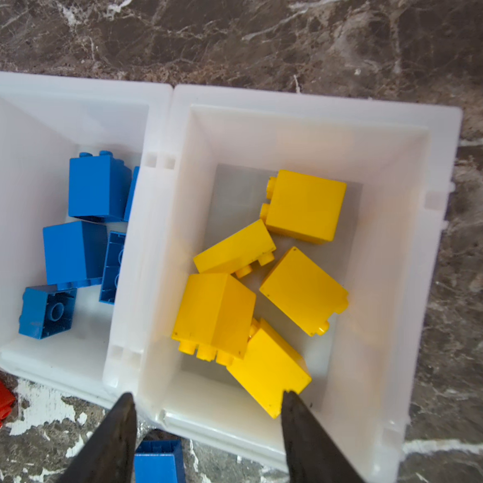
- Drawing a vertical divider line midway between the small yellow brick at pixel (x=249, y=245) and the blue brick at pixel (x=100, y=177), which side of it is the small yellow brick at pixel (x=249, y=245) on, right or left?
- Right
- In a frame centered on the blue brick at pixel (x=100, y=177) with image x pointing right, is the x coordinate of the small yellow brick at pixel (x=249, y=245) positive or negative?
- Positive
